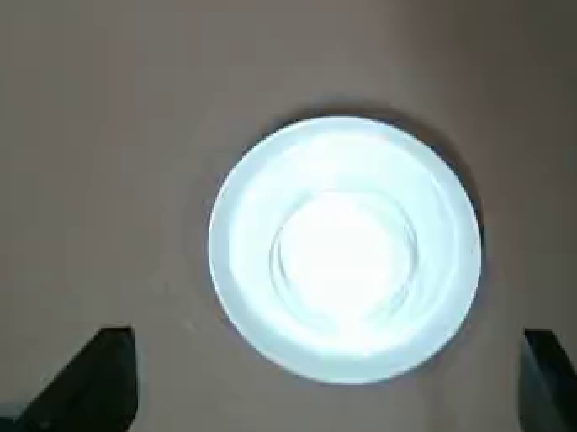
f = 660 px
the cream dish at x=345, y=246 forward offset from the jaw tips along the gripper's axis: 29.0 centimetres.
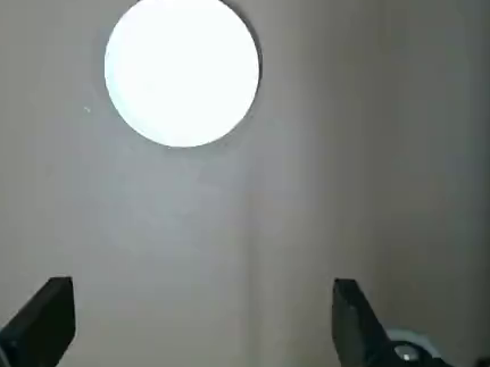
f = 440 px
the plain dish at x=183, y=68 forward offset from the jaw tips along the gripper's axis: 39.2 centimetres.
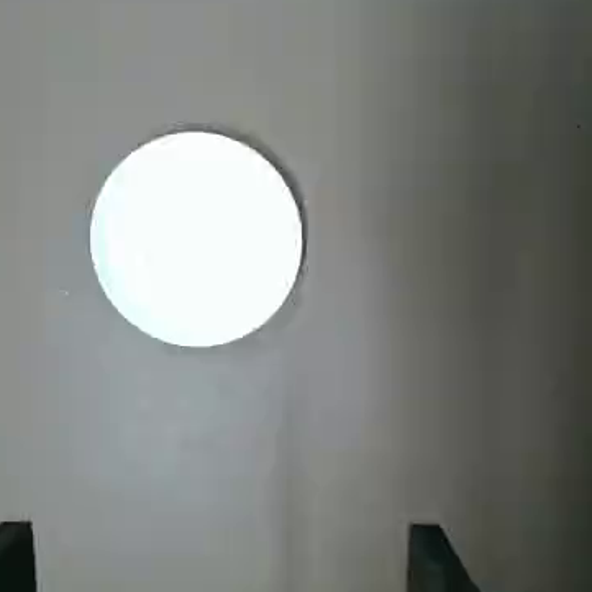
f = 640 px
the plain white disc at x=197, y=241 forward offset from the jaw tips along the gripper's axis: 42.2 centimetres.
